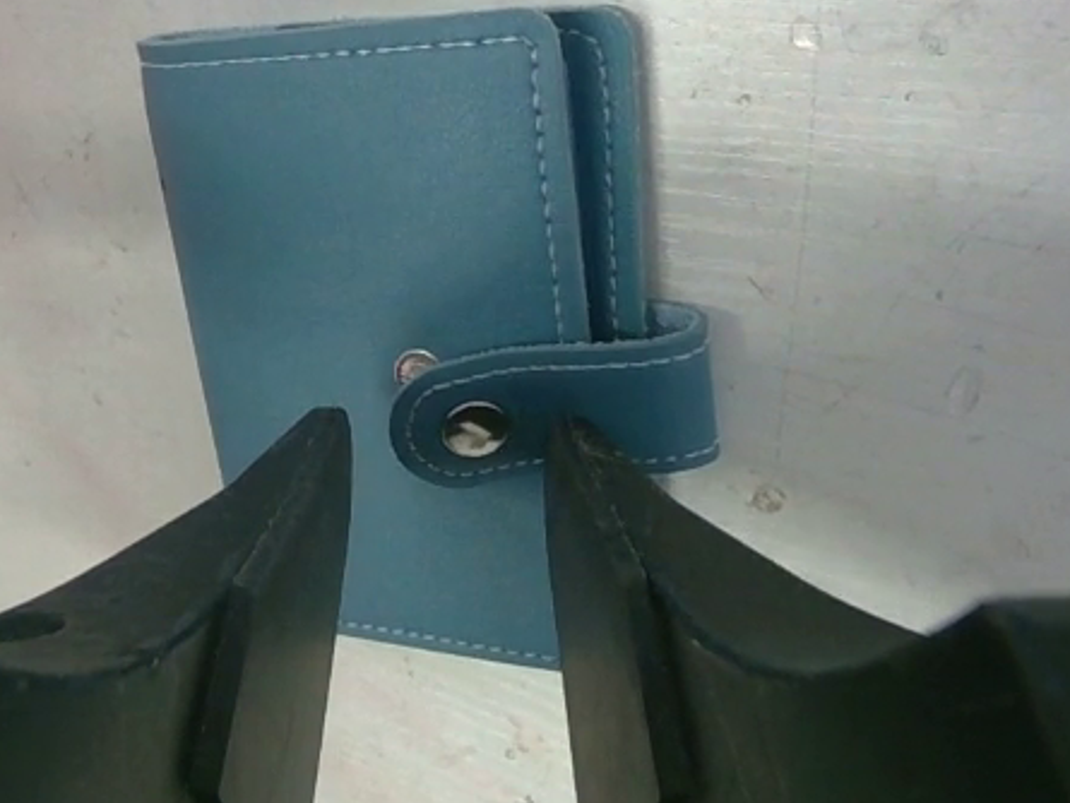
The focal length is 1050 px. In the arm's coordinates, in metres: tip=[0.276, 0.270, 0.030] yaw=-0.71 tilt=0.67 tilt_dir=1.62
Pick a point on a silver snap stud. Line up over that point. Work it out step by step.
Silver snap stud: pixel (477, 421)
Spot straight below the gripper: (457, 421)
Gap right in the picture ≈ 0.003 m
Gap up in the picture ≈ 0.000 m
Picture right, in the arm's axes = (cos(yaw), sin(yaw)) = (cos(-0.71), sin(-0.71)) = (0.758, -0.652)
Picture up, in the arm's axes = (-sin(yaw), cos(yaw)) = (0.652, 0.758)
Move = gap right × picture right + gap up × picture up = 0.003 × (0.758, -0.652) + 0.000 × (0.652, 0.758) = (0.002, -0.002) m
New position = tip + move = (0.276, 0.270) + (0.002, -0.002) = (0.278, 0.268) m
Distance to move = √(0.002² + (-0.002)²) = 0.003 m
Lined up before the move (within 0.02 m)? 0.003 < 0.02, so yes
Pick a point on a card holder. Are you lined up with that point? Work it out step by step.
Card holder: pixel (400, 157)
Spot straight below the gripper: (457, 421)
Gap right in the picture ≈ -0.012 m
Gap up in the picture ≈ 0.037 m
Picture right, in the arm's axes = (cos(yaw), sin(yaw)) = (cos(-0.71), sin(-0.71)) = (0.758, -0.652)
Picture up, in the arm's axes = (-sin(yaw), cos(yaw)) = (0.652, 0.758)
Move = gap right × picture right + gap up × picture up = -0.012 × (0.758, -0.652) + 0.037 × (0.652, 0.758) = (0.015, 0.036) m
New position = tip + move = (0.276, 0.270) + (0.015, 0.036) = (0.291, 0.306) m
Distance to move = √(0.015² + 0.036²) = 0.039 m
Lined up (within 0.02 m)? 0.039 ≥ 0.02, so no
